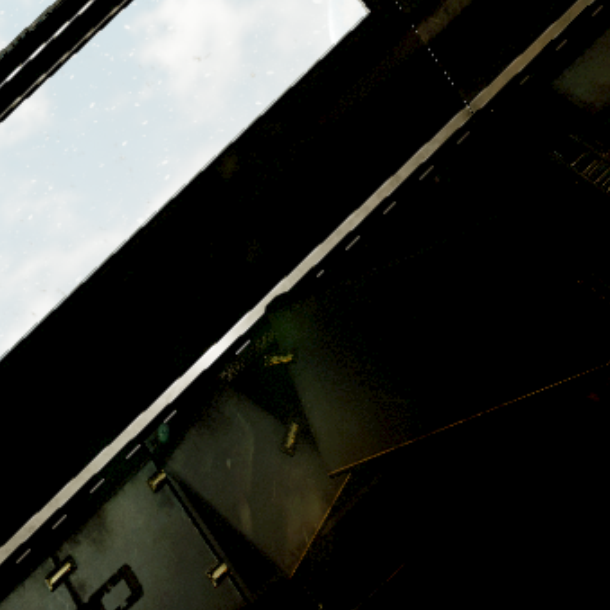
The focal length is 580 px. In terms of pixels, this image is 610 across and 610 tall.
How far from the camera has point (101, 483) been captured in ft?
7.56

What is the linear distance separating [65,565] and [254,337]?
1.10m

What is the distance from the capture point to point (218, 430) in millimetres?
2242

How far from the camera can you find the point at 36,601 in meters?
2.27

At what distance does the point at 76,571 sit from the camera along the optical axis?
2.27 meters

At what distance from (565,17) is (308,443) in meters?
1.90

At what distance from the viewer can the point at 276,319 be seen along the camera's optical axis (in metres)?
2.24

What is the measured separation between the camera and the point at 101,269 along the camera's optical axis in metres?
1.98

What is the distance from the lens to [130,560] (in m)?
2.24

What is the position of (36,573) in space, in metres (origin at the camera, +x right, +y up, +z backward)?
(-1.03, -0.99, -2.29)

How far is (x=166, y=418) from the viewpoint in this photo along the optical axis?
90.4 inches

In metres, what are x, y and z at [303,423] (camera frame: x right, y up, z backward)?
(-0.02, -0.40, -2.18)

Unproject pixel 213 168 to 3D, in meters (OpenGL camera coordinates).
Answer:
(-0.33, 0.49, -1.97)

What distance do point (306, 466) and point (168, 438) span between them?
0.54m

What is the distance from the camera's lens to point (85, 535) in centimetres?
228
